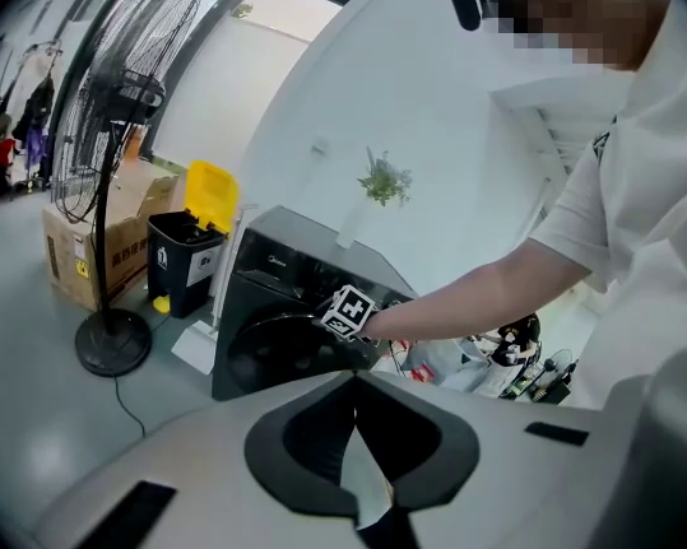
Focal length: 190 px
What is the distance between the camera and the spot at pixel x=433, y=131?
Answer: The spot at pixel x=433, y=131 sits about 1.024 metres away.
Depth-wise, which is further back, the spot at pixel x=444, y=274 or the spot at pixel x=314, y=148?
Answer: My answer is the spot at pixel x=444, y=274.
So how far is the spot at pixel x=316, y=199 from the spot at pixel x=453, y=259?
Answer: Roughly 1.181 metres in a straight line.
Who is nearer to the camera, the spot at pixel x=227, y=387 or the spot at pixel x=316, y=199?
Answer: The spot at pixel x=227, y=387 is in front.
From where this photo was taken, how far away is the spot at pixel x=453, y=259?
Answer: Approximately 1.474 metres.
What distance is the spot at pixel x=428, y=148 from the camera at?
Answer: Maybe 1.071 metres.
